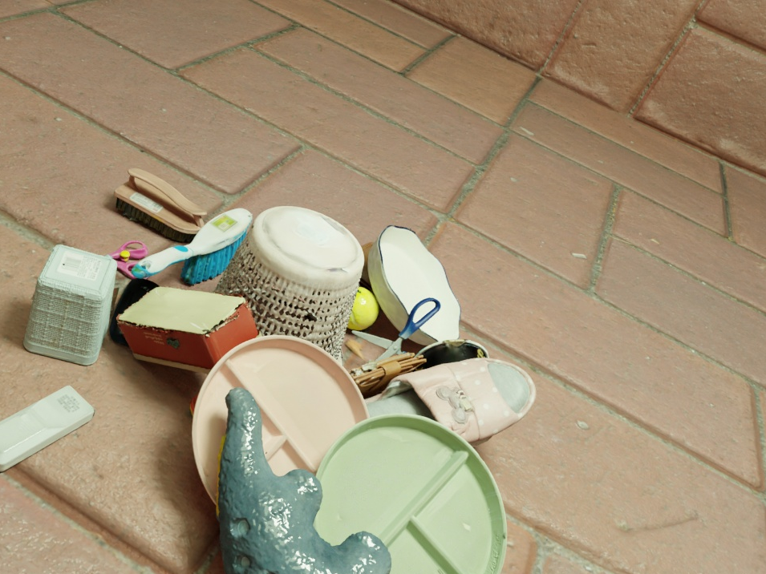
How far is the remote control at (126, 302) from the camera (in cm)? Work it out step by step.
Edge pixels: (146, 279), (114, 342)
Physical span parallel to the image plane ~ 9.5 cm
Apparent span = sqrt((146 - 114)**2 + (342 - 279)**2) = 71 px
Focal length ~ 740 px
Depth = focal length * physical span / apparent span = 740 * 9.5 / 71 = 99.0 cm
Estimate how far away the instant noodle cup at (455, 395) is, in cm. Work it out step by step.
Edge pixels: (470, 340), (470, 443)
Physical span parallel to the image plane ~ 13.9 cm
Apparent span = 443 - 340 = 103 px
Depth = focal length * physical span / apparent span = 740 * 13.9 / 103 = 99.9 cm
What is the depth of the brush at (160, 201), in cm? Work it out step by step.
Edge pixels: (120, 185), (200, 228)
Physical span parallel to the image plane ~ 14.2 cm
Apparent span = sqrt((200 - 120)**2 + (228 - 185)**2) = 91 px
Depth = focal length * physical span / apparent span = 740 * 14.2 / 91 = 115.5 cm
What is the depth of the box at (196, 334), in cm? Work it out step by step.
Edge pixels: (117, 318), (255, 337)
Physical span parallel to the image plane ~ 17.0 cm
Apparent span = sqrt((255 - 117)**2 + (337 - 318)**2) = 139 px
Depth = focal length * physical span / apparent span = 740 * 17.0 / 139 = 90.5 cm
